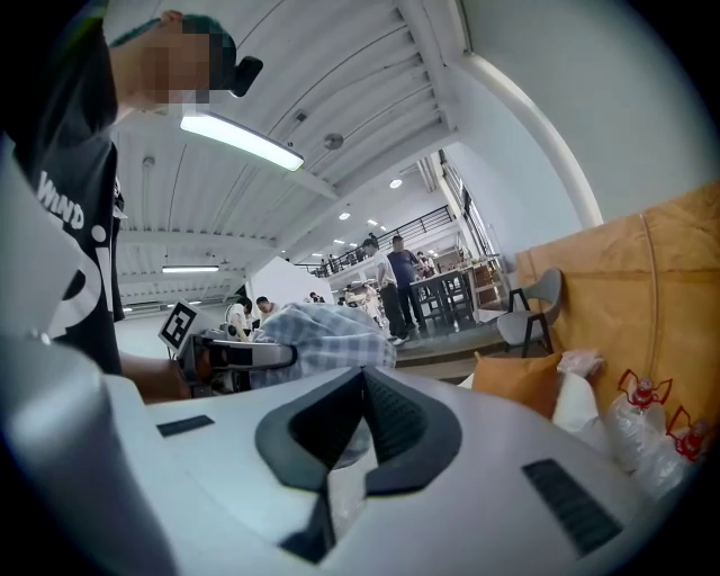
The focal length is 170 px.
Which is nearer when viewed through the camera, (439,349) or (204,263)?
(439,349)

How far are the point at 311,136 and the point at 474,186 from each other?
2.434 meters

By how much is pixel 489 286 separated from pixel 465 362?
0.997 m

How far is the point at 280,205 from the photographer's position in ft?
8.159

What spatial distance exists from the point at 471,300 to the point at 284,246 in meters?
3.635

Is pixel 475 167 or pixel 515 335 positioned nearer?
pixel 515 335

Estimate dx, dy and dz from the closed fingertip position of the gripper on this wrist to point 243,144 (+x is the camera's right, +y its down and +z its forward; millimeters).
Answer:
(-1010, -1250, 920)

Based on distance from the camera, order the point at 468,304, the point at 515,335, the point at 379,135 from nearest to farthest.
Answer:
1. the point at 515,335
2. the point at 379,135
3. the point at 468,304

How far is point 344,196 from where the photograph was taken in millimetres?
2464

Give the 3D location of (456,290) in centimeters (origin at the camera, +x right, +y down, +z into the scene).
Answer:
(144.4, 10.7, 240.2)

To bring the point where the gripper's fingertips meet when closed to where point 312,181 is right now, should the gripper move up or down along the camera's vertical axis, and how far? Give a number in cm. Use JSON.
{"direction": "up", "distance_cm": 147.6}

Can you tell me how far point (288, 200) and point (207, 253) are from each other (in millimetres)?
2255

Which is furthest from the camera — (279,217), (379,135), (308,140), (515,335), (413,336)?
(279,217)

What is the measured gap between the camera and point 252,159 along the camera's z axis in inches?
55.42

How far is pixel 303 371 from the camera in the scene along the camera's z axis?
6.77 inches

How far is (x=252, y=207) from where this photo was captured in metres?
2.262

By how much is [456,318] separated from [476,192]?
6.724ft

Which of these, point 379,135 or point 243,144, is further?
point 379,135

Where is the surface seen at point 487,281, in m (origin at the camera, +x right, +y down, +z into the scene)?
(2.219, -0.036, 2.594)

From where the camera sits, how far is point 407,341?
2366mm

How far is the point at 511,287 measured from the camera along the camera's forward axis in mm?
1632

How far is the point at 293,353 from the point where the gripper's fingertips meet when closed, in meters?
0.103

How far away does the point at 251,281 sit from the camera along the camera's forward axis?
4.082 meters

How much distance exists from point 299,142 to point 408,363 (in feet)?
9.486

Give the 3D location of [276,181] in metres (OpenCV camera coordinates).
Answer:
(-1.167, -1.391, 1.957)

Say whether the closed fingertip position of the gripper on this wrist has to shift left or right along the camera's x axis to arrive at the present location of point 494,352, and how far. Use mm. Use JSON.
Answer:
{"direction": "right", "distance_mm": 1385}

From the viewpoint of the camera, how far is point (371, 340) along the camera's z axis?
7.01 inches
